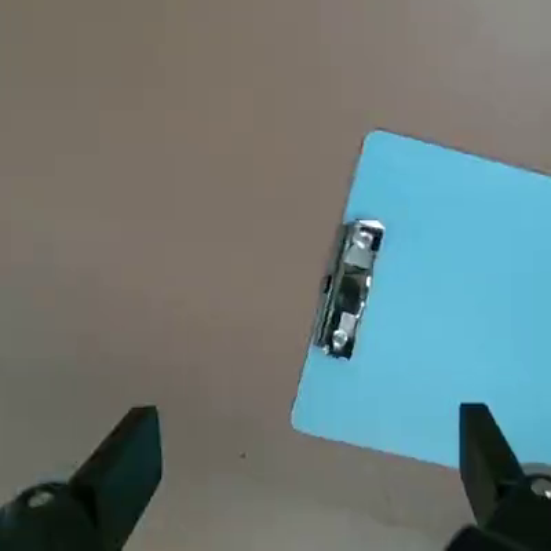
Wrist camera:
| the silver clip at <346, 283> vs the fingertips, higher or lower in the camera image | higher |
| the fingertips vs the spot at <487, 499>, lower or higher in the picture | higher |
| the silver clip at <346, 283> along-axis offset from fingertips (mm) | 216 |
